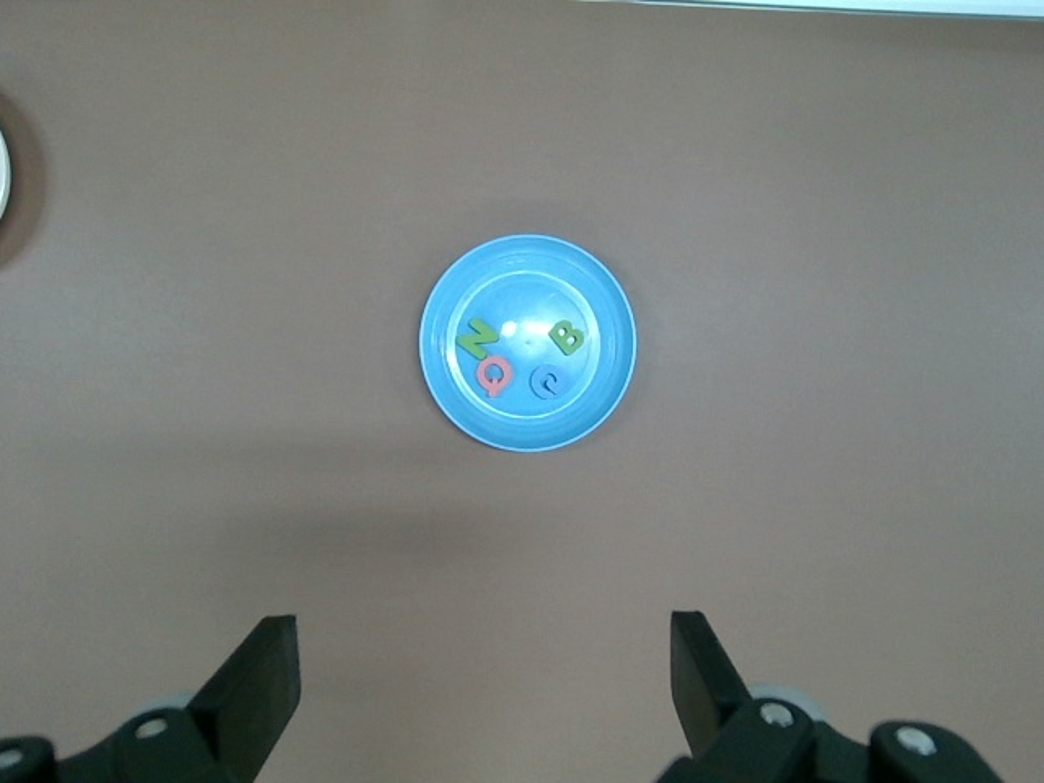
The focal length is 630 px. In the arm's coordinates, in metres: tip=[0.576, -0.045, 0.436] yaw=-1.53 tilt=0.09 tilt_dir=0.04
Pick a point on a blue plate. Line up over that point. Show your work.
Blue plate: pixel (527, 322)
Where the gripper would land: (510, 447)
Offset right in the image ≈ 0.017 m
Offset up in the image ≈ 0.115 m
Image right, in the arm's axes = (cos(yaw), sin(yaw)) = (cos(-1.53), sin(-1.53)) = (0.041, -0.999)
Image up, in the arm's axes = (-sin(yaw), cos(yaw)) = (0.999, 0.041)
Move = offset right × image right + offset up × image up = 0.017 × (0.041, -0.999) + 0.115 × (0.999, 0.041) = (0.116, -0.012) m
Target = tip + move = (0.576, -0.045) + (0.116, -0.012) = (0.692, -0.057) m
Length of the move = √(0.116² + (-0.012)²) = 0.117 m
Lined up before the move (within 0.02 m)? 0.117 ≥ 0.02, so no
